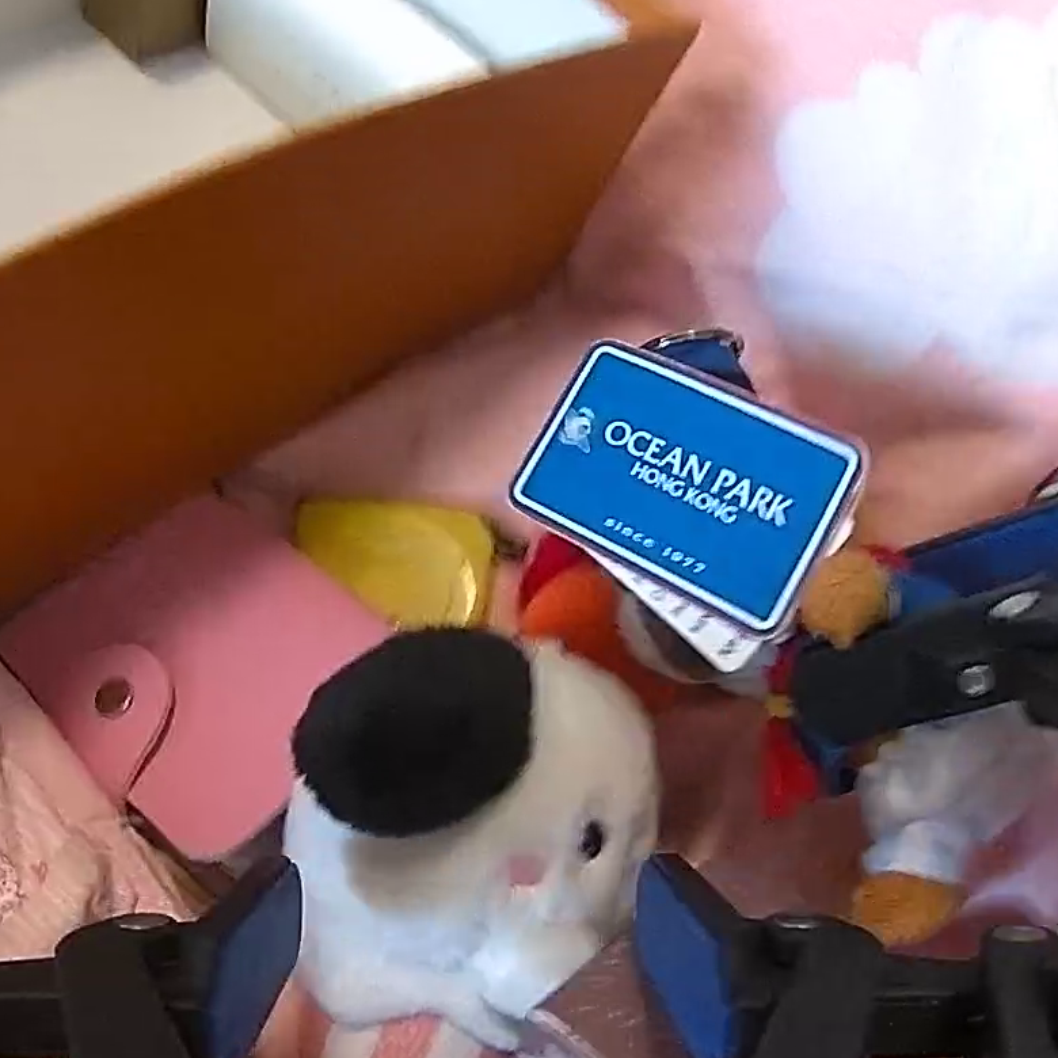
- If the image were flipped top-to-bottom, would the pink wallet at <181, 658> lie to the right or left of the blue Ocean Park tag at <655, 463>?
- left
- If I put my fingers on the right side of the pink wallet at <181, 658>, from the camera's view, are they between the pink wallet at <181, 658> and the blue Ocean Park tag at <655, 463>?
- yes
